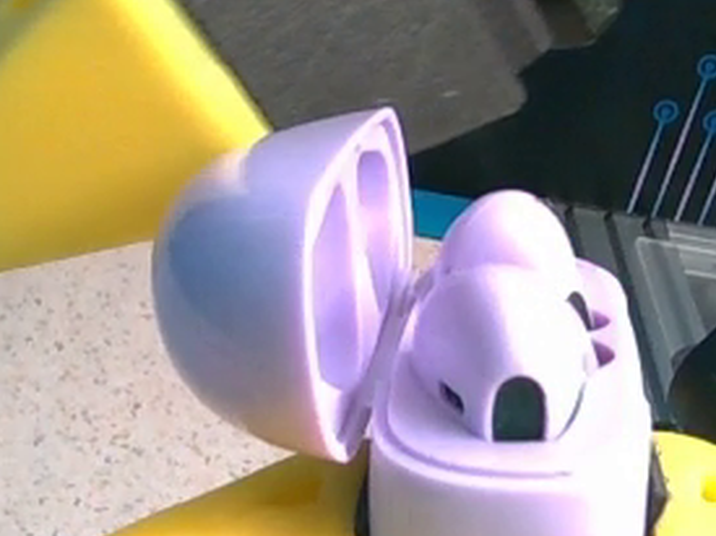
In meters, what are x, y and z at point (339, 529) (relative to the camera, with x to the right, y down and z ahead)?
(-0.001, 0.018, 0.075)

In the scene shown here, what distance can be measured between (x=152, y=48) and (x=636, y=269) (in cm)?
59.9

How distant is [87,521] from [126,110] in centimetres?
37.7

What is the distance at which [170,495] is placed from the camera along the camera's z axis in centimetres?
46.9

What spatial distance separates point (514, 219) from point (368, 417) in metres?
0.020

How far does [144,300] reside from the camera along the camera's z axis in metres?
0.564

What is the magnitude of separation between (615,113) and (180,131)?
60.0 centimetres

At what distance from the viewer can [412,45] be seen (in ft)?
0.384

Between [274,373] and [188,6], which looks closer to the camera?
[274,373]

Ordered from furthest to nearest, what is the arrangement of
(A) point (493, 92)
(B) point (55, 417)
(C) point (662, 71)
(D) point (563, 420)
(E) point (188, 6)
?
(C) point (662, 71) → (B) point (55, 417) → (A) point (493, 92) → (E) point (188, 6) → (D) point (563, 420)

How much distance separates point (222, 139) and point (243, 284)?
0.040m

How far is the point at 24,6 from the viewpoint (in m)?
0.111

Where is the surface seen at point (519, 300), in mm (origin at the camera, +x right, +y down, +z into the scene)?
(11, 2, 71)

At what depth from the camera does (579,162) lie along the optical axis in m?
0.691

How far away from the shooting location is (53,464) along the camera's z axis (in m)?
0.472

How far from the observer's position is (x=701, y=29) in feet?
2.052

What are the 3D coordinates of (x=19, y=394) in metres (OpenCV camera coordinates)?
(-0.153, 0.056, 0.499)

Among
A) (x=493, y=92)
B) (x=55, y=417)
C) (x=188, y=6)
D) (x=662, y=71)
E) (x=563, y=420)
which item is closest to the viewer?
(x=563, y=420)

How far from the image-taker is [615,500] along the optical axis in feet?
0.218

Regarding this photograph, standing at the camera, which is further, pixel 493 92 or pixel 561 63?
pixel 561 63

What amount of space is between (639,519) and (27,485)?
1.406 feet

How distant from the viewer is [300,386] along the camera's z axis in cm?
6.9

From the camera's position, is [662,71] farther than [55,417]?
Yes
